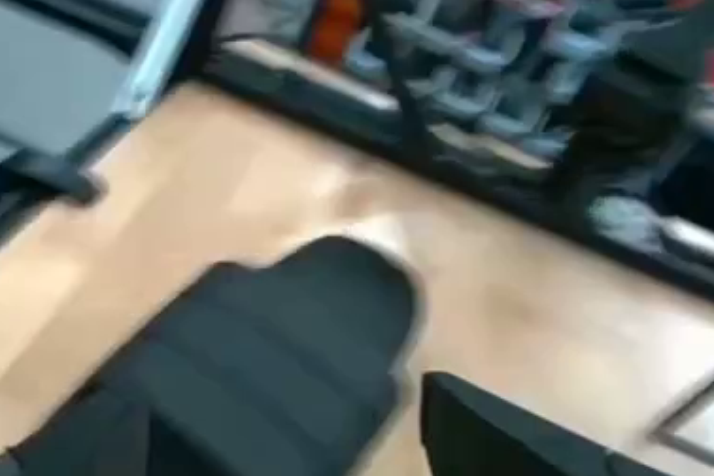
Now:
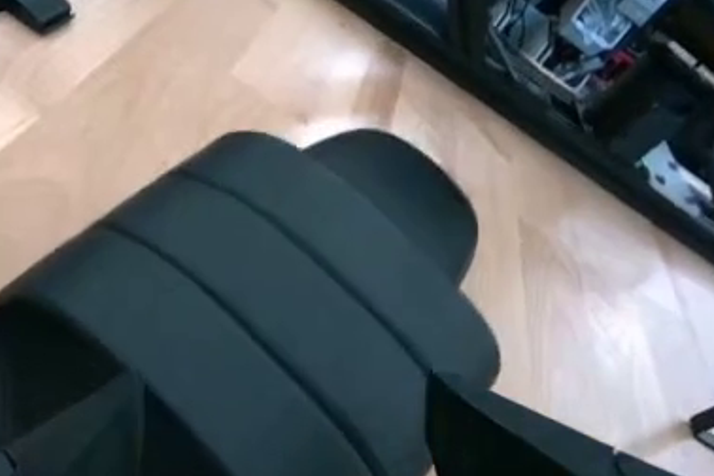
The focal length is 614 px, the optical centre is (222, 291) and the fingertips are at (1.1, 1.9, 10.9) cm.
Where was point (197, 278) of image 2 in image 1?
[199, 355]
